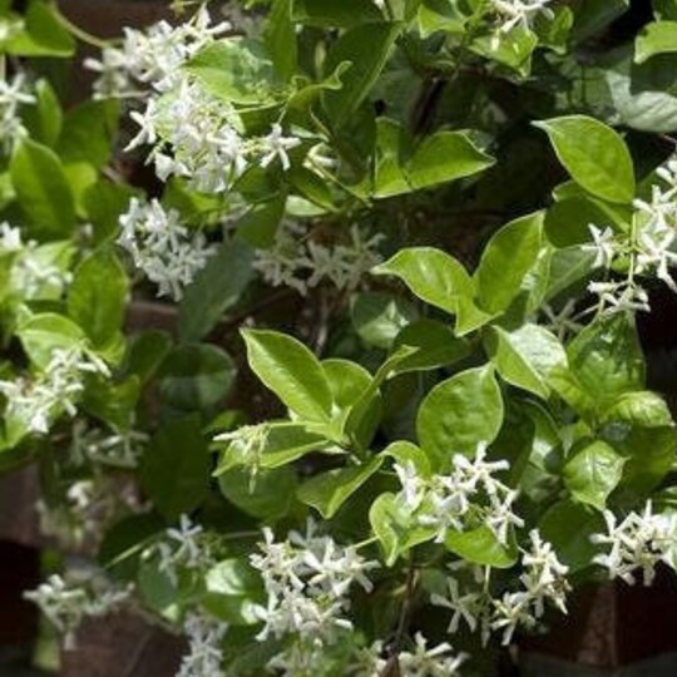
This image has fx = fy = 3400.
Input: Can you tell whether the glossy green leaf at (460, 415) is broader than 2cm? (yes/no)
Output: yes
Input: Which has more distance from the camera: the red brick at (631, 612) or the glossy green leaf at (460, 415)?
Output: the red brick
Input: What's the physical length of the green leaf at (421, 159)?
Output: ~5cm
